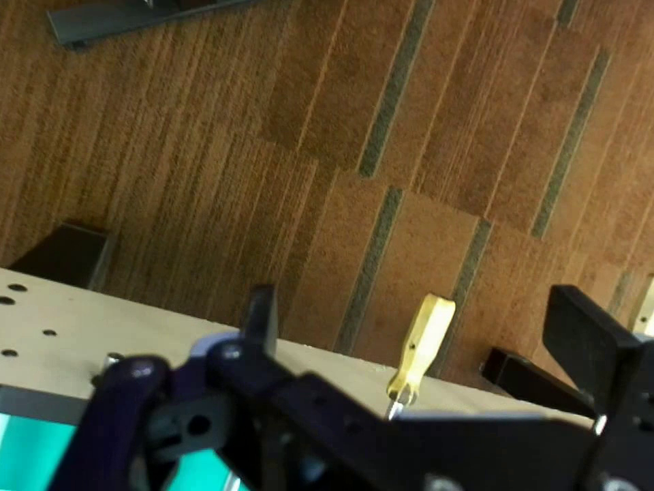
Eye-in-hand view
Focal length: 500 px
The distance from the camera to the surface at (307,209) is 1.3m.
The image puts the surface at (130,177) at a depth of 1.2m.
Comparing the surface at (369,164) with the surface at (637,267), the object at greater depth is the surface at (637,267).
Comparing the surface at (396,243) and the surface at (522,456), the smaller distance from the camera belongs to the surface at (522,456).
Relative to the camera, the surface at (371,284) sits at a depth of 1.4m.
